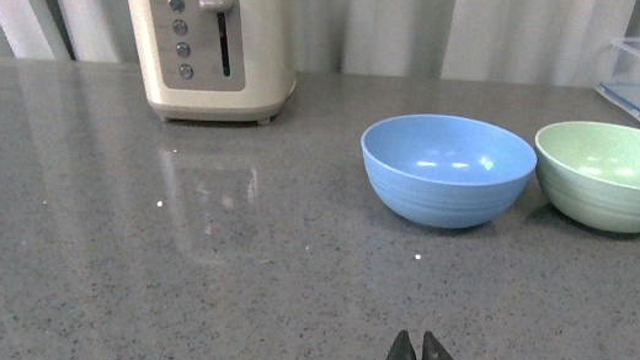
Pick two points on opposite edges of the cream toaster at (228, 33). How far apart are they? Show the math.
Actual size ≈ 16.0 cm
Edge pixels: (134, 33), (292, 33)
Size in the image = 292 - 134 = 158 px
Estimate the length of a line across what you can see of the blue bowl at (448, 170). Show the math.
Actual size ≈ 11.8 cm
Edge pixels: (363, 161), (527, 183)
Size in the image = sqrt((527 - 363)^2 + (183 - 161)^2) = 165 px
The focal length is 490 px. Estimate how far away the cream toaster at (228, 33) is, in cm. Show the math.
Depth = focal length * actual size / size in the image = 490 * 16.0 / 158 = 49.6 cm
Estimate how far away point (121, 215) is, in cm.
38.2
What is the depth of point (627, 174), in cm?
43.3
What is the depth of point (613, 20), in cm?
71.4
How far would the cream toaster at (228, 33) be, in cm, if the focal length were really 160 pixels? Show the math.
Depth = focal length * actual size / size in the image = 160 * 16.0 / 158 = 16.2 cm
